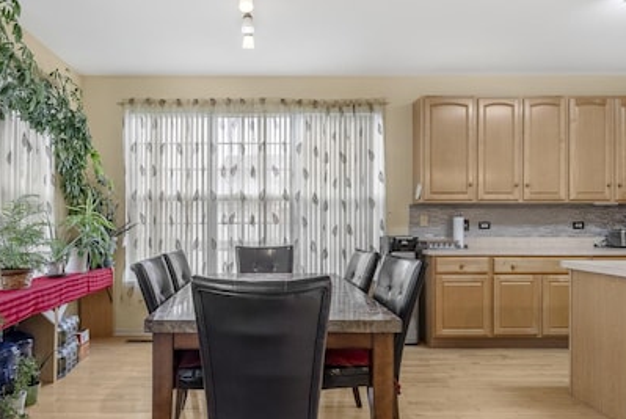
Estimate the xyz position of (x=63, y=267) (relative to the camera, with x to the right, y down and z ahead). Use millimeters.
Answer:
(-1973, 457, 3660)

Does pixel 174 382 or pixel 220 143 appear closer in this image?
pixel 174 382

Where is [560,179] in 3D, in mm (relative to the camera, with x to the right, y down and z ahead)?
(2305, -269, 5107)

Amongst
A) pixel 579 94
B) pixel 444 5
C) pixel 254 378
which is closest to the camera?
pixel 254 378

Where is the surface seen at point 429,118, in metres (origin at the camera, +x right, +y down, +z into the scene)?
(1.08, -0.86, 4.99)

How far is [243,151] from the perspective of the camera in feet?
16.3

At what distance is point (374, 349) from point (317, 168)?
321cm

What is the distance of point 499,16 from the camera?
3914 mm

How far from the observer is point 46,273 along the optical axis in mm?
3578

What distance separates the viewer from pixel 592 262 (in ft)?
10.7

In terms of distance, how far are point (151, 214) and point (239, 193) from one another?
0.91m

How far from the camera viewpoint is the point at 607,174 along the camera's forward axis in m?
5.16

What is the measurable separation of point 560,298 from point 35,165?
474 cm

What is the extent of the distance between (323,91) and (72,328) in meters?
3.31

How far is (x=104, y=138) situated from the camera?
4.86m

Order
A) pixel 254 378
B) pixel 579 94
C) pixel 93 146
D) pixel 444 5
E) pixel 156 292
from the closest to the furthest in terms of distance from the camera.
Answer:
pixel 254 378 < pixel 156 292 < pixel 444 5 < pixel 93 146 < pixel 579 94

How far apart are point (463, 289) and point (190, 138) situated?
297 cm

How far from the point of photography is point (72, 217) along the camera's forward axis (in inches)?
151

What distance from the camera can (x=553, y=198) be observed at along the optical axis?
16.7 ft

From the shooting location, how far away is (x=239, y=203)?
16.2ft

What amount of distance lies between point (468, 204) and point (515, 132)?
80 centimetres

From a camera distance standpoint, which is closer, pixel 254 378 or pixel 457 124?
pixel 254 378

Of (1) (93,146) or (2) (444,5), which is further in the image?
(1) (93,146)
